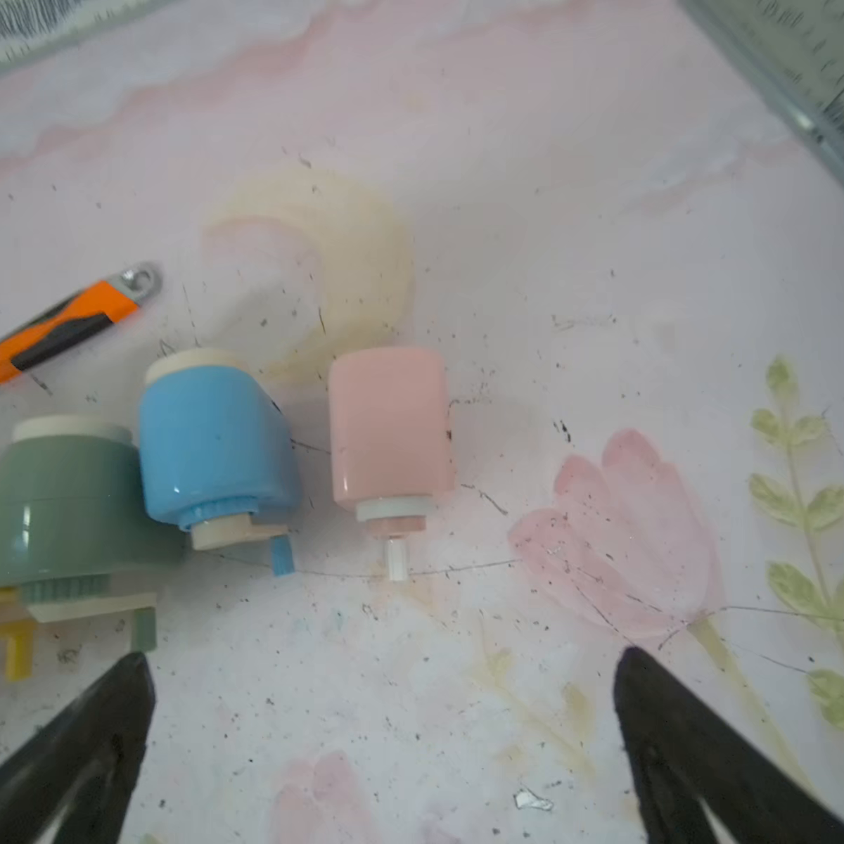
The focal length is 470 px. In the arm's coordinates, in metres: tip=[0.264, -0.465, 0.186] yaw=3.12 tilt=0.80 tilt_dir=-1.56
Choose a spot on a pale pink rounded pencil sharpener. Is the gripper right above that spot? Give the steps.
Pale pink rounded pencil sharpener: at (386, 385)
Where the gripper would land: (394, 619)
Offset right in the picture ~ -0.001 m
Offset up in the picture ~ 0.093 m
Picture right, in the arm's axes = (cos(yaw), sin(yaw)) = (cos(3.12), sin(3.12)) = (-1.000, 0.022)
Picture up, in the arm's axes = (-sin(yaw), cos(yaw)) = (-0.022, -1.000)
Move = offset right * picture right + offset up * picture up = -0.001 * (-1.000, 0.022) + 0.093 * (-0.022, -1.000) = (-0.001, -0.093) m
Goal = tip + move = (0.264, -0.465) + (-0.001, -0.093) = (0.263, -0.558) m
Length of the move = sqrt((-0.001)**2 + (-0.093)**2) = 0.093 m
Lined up (within 0.02 m)? 0.093 >= 0.02, so no
